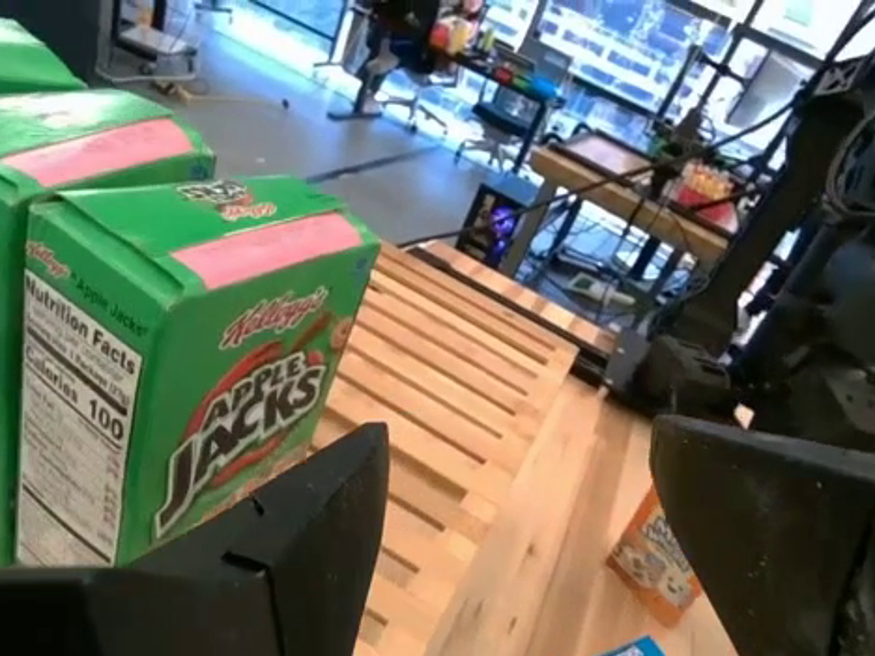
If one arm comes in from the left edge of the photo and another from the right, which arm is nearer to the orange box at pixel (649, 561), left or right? right
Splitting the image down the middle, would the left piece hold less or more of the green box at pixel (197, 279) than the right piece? more
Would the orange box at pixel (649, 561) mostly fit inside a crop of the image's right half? yes
